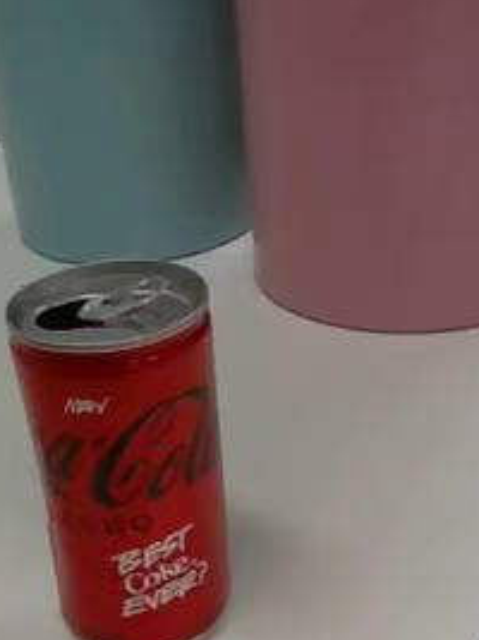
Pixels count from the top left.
> Depth check: is pixel (x=276, y=355) in front of the can seen at (x=118, y=461) from the camera's point of view? Yes or no?
No.
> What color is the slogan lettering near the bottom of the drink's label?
White
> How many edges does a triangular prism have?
Nine edges
> Give me the range from the camera to pixel (x=403, y=492). Answer in meters. A rough figure will do. Just the number.
0.33
> Straight-line distance, the can seen at (x=118, y=461) to pixel (x=51, y=377) (meters)? A rough figure will do. Just the number.
0.03
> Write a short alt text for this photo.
Opened soda can near two cylinders
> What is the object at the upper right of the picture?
It is a large, smooth, dusty-pink cylinder, seen only in part.
